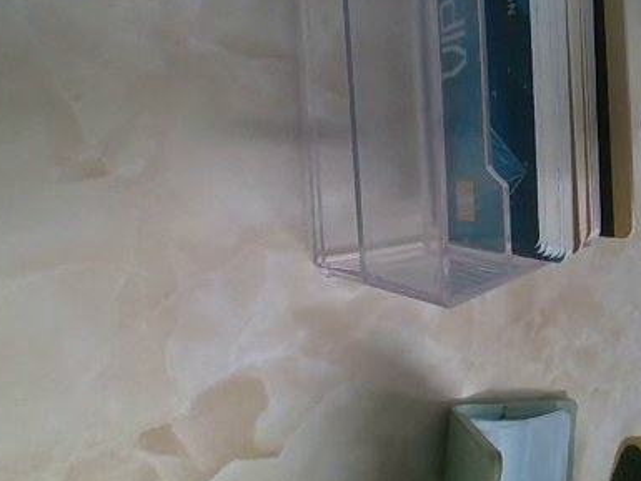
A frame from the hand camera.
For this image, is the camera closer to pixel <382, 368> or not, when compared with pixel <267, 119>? no
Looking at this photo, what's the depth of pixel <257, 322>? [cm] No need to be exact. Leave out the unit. 18
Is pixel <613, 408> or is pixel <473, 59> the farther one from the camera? pixel <613, 408>
